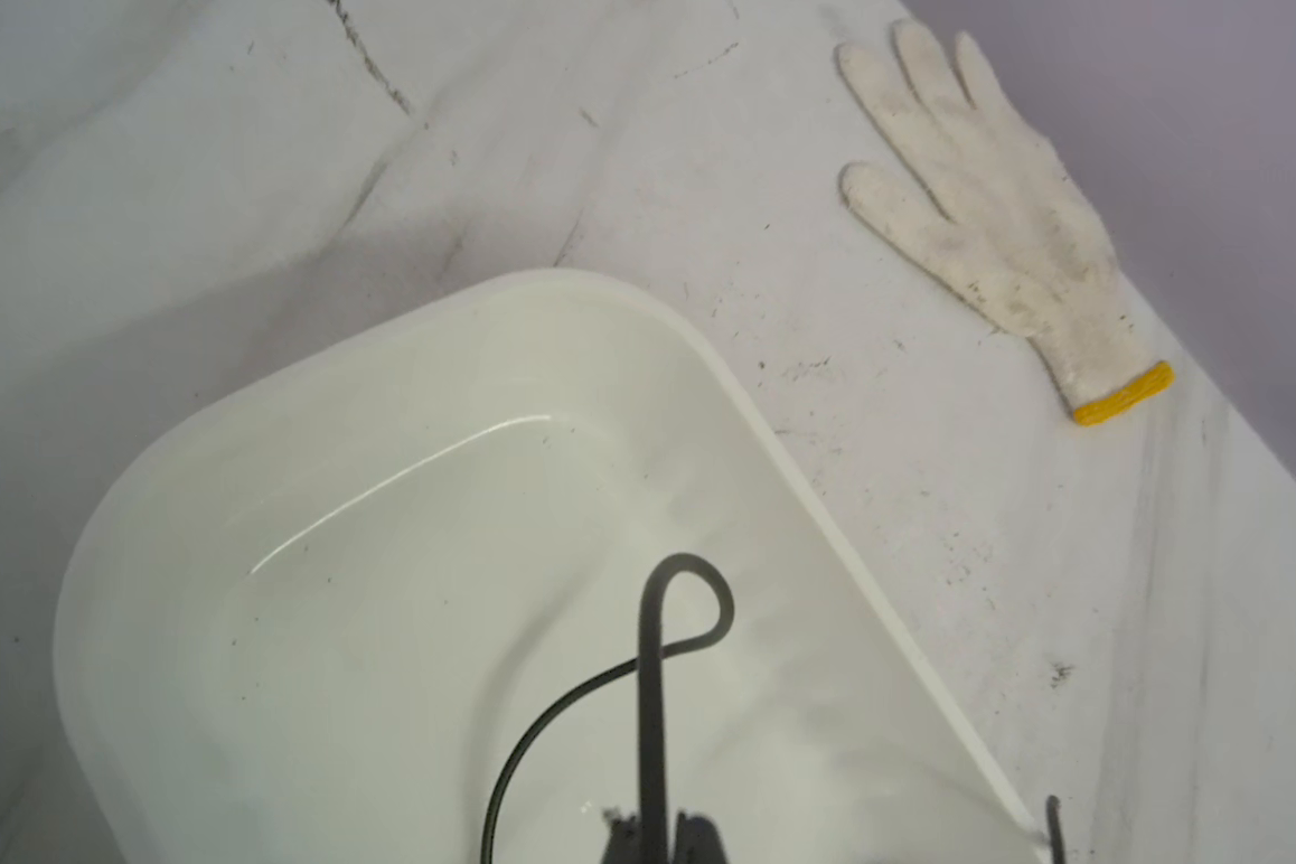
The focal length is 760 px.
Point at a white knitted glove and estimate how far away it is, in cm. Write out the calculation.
Position in the image: (1011, 240)
Endpoints: (851, 44), (1124, 409)
Size in pixels = √((1124 − 851)² + (409 − 44)²) = 456 px
Physical size ≈ 21.1 cm
Depth = focal length × physical size / size in pixels = 760 × 21.1 / 456 = 35.2 cm
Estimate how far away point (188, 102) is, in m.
0.26
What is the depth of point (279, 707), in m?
0.20
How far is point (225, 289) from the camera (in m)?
0.24
